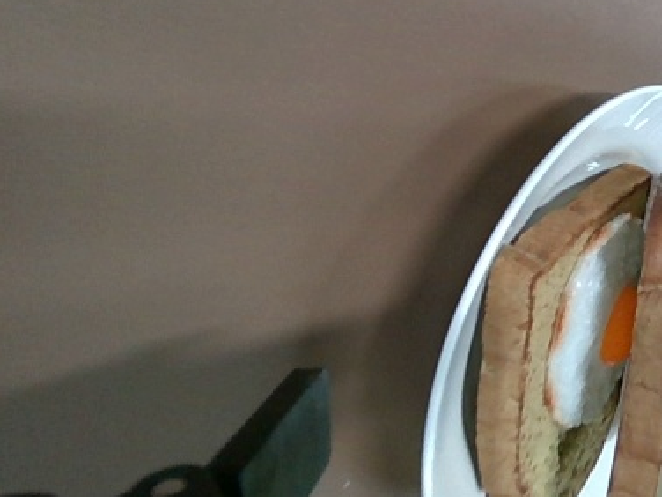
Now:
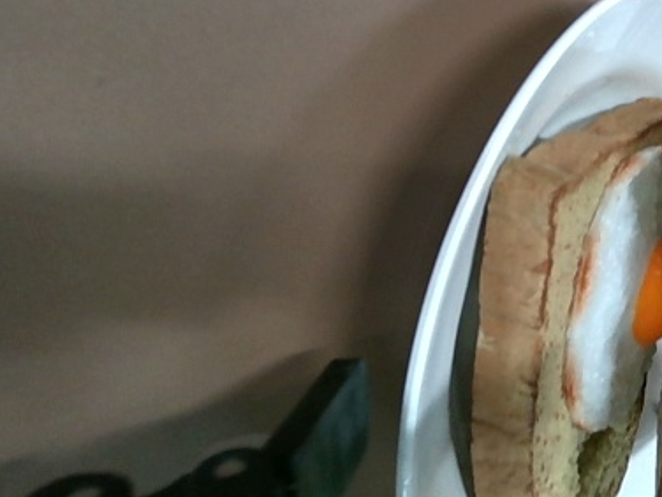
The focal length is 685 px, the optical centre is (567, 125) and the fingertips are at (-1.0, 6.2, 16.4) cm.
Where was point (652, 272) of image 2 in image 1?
[617, 312]
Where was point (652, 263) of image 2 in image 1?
[617, 305]
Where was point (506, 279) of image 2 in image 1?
[500, 331]
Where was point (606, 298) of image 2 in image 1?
[577, 336]
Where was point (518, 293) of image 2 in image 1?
[508, 341]
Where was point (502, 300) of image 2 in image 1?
[497, 344]
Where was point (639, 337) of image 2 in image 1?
[608, 357]
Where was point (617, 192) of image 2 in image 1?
[587, 260]
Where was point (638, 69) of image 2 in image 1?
[617, 148]
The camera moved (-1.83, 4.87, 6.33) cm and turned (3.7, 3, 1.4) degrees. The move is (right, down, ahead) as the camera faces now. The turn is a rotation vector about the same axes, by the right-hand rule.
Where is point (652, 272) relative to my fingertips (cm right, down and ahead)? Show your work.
Same point in image 1: (617, 312)
Lens distortion: small
With the camera's turn undone = (617, 312) rotated by (-3.7, -3, -1.4) degrees = (587, 359)
Shift in y = 359 - 272 = 87 px
Pixels from centre = 359 - 125 = 234 px
Depth = (focal length · move down - pixels from centre · move ahead) / shift = (685 · 4.87 - 234 · 6.33) / 87 = (3335.95 - 1481.22) / 87 = 1854.73 / 87 = 21.3 cm
Right of the camera = (x - centre x) · depth / focal length = (652 - 567) · 21.3 / 685 = 2.6 cm
Down from the camera = (y - centre y) · depth / focal length = (272 - 125) · 21.3 / 685 = 4.6 cm
From the fingertips = (right, down, depth) - fingertips = (2.6, 4.6, 21.3) - (-1.0, 6.2, 16.4) = (3.6, -1.6, 4.9) cm
Between the fingers? no
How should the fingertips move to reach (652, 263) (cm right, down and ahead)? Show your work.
Same point in image 1: (617, 305)
Lens distortion: small
With the camera's turn undone = (617, 305) rotated by (-3.7, -3, -1.4) degrees = (587, 352)
Shift in y = 352 - 263 = 89 px
Pixels from centre = 352 - 125 = 227 px
Depth = (focal length · move down - pixels from centre · move ahead) / shift = (685 · 4.87 - 227 · 6.33) / 89 = (3335.95 - 1436.91) / 89 = 1899.04 / 89 = 21.3 cm
Right of the camera = (x - centre x) · depth / focal length = (652 - 567) · 21.3 / 685 = 2.6 cm
Down from the camera = (y - centre y) · depth / focal length = (263 - 125) · 21.3 / 685 = 4.3 cm
From the fingertips = (right, down, depth) - fingertips = (2.6, 4.3, 21.3) - (-1.0, 6.2, 16.4) = (3.6, -1.9, 4.9) cm
Between the fingers? no
